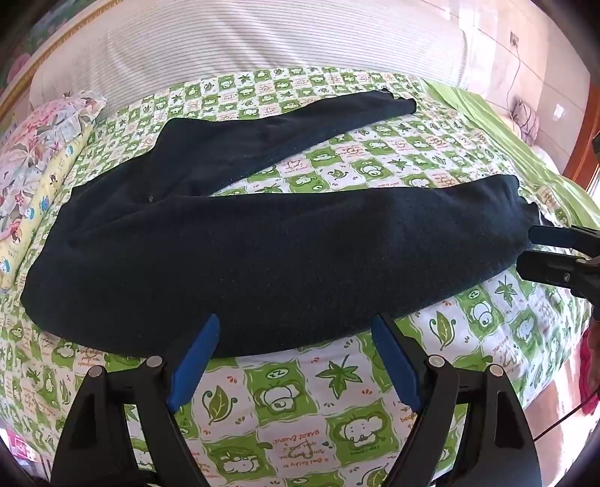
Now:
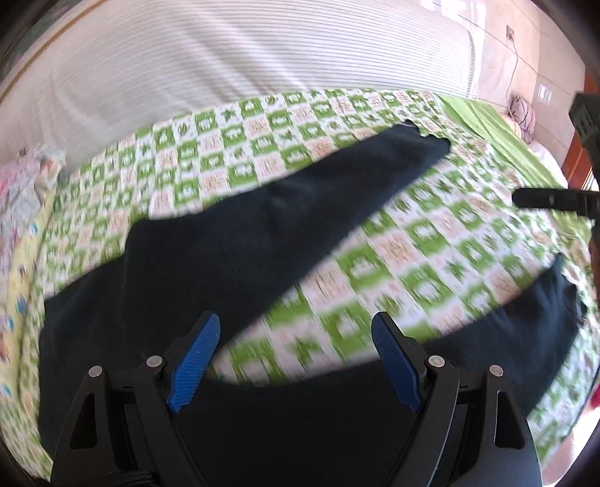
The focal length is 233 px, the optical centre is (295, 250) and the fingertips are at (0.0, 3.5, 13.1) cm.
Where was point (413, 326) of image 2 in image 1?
[354, 185]
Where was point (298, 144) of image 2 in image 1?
[294, 99]
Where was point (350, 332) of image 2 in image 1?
[304, 182]
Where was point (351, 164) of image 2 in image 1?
[329, 108]
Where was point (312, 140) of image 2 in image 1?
[305, 97]
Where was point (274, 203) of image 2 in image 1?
[268, 126]
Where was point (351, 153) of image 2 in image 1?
[330, 102]
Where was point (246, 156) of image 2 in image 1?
[254, 105]
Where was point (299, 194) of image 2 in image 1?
[287, 123]
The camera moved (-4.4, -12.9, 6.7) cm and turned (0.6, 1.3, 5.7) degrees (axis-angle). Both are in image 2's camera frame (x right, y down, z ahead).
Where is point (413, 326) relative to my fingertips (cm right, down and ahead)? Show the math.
Same point in image 1: (354, 185)
Lens distortion: too large to triangulate
Depth by eye ~ 15.3 cm
Right of the camera ~ 8.9 cm
Down from the camera ~ 5.7 cm
Offset = (right, down, depth) - fingertips = (8.9, 5.7, 15.3) - (0.0, 3.5, 13.1) = (8.9, 2.2, 2.2) cm
Between the fingers? no
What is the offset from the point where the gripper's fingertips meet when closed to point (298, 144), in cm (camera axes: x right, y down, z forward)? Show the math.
Same point in image 1: (294, 99)
Lens distortion: too large to triangulate
Depth by eye ~ 30.1 cm
Right of the camera ~ 0.5 cm
Down from the camera ~ -14.8 cm
Offset = (right, down, depth) - fingertips = (0.5, -14.8, 30.1) - (0.0, 3.5, 13.1) = (0.5, -18.3, 17.0) cm
Between the fingers? no
